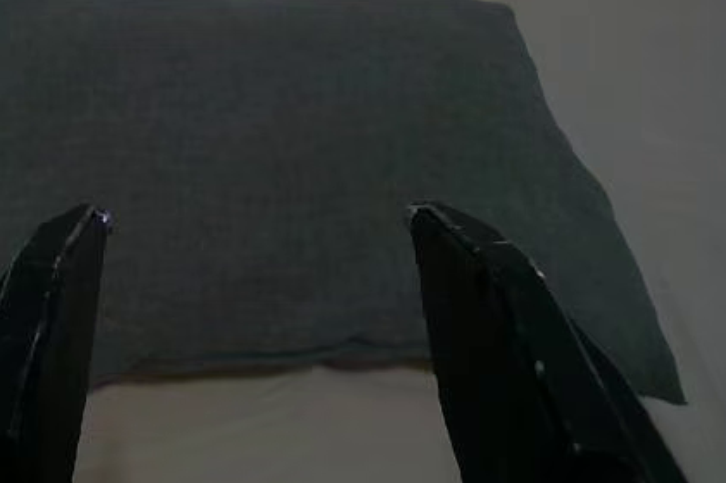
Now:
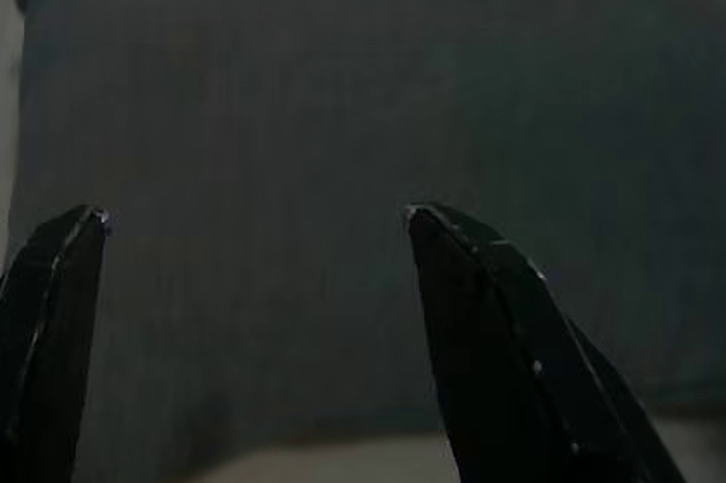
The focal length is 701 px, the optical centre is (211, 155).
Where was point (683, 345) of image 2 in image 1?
hidden
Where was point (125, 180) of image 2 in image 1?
[22, 172]
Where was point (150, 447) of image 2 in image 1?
hidden
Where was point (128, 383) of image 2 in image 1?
hidden
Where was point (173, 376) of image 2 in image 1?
hidden
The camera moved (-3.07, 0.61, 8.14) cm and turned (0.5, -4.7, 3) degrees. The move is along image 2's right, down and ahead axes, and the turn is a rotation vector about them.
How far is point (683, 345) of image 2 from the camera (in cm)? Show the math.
Match in image 1: hidden, so can't triangulate
Depth ≈ 24.6 cm
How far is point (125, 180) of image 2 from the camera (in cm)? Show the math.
Match in image 1: (22, 172)
Lens distortion: small
Without the rotation = (22, 172) rotated by (-0.5, 4.7, -3) degrees = (84, 186)
Disparity in x = 84 - 125 = -41 px
Pixels from centre = 84 - 211 = -127 px
Depth = (focal length · move right - pixels from centre · move ahead) / disparity = (701 · (-3.07) - (-127) · 8.14) / (-41) = (-2152.07 - (-1033.78)) / (-41) = -1118.29 / (-41) = 27.3 cm
